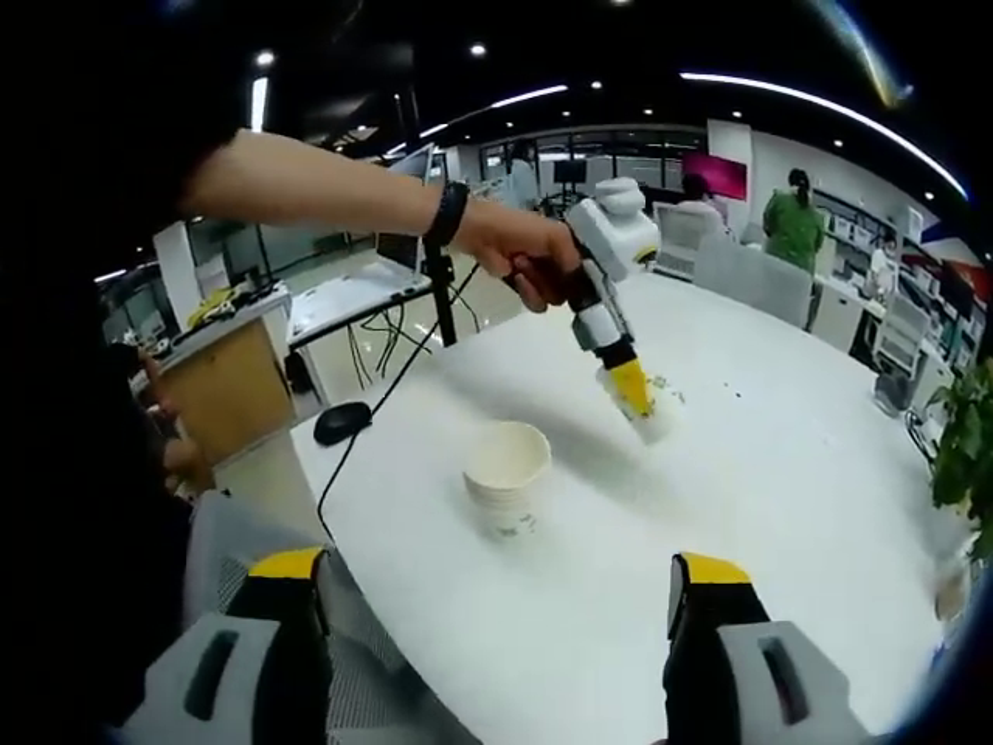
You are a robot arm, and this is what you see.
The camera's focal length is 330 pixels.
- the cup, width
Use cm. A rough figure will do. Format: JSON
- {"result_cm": 6}
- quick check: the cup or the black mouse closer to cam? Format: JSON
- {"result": "cup"}
